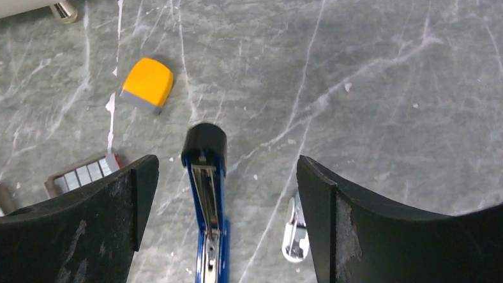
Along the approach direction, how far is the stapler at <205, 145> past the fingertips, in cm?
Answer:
1.9 centimetres.
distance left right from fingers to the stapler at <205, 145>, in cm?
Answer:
1.4 centimetres to the left.
